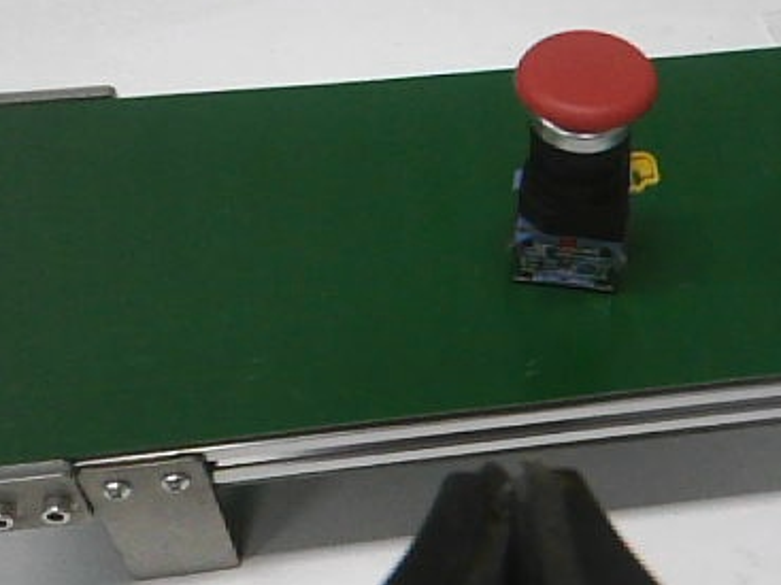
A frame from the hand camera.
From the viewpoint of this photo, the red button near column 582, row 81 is 28.8 centimetres away.
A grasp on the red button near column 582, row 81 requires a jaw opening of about 3.9 centimetres.
